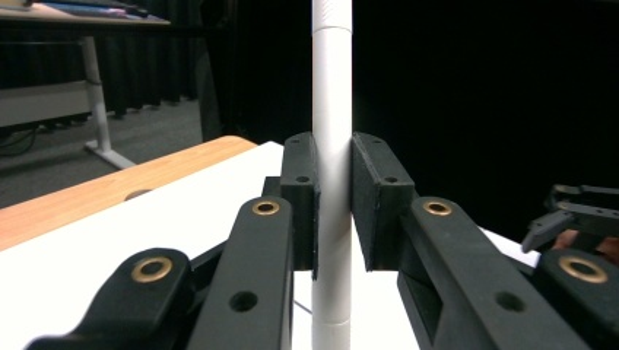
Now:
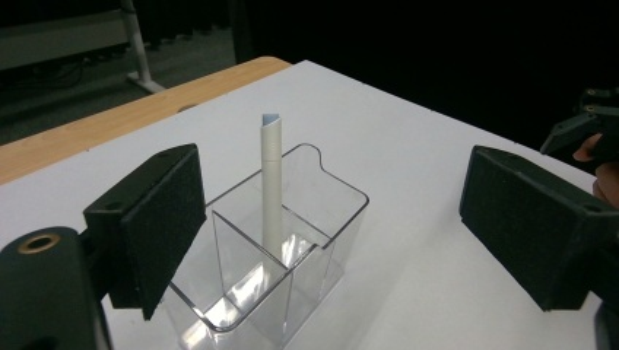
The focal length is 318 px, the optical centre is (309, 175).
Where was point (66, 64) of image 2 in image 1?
[17, 132]
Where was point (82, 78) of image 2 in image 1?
[33, 145]
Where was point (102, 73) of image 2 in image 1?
[58, 141]
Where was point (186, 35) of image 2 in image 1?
[153, 106]
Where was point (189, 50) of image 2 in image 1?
[155, 120]
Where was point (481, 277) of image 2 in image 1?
out of view
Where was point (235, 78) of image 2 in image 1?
[195, 159]
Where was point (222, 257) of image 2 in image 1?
out of view
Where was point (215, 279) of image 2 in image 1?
out of view
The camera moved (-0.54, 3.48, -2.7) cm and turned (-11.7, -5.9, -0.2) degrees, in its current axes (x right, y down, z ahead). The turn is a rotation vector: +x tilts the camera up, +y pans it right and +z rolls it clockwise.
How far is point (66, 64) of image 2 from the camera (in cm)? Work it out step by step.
Same point in image 1: (17, 132)
Lens distortion: small
Without the rotation = (17, 132) rotated by (11.7, 5.9, 0.2) degrees = (61, 69)
Disparity in x = 61 - 66 = -5 px, too small to triangulate
Depth ~ 168.9 cm
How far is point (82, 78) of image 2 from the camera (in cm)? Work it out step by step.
Same point in image 1: (33, 145)
Lens distortion: small
Without the rotation = (33, 145) rotated by (11.7, 5.9, 0.2) degrees = (77, 81)
Disparity in x = 77 - 82 = -5 px, too small to triangulate
Depth ~ 168.1 cm
